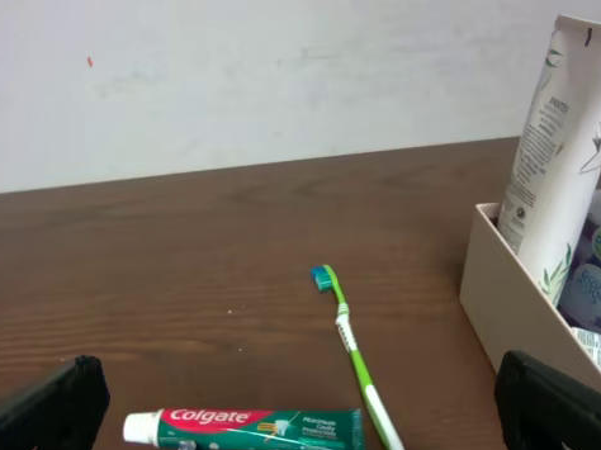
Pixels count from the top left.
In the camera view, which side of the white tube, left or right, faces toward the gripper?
left
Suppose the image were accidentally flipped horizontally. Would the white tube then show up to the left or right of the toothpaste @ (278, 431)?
left
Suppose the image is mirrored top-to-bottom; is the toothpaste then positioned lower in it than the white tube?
no
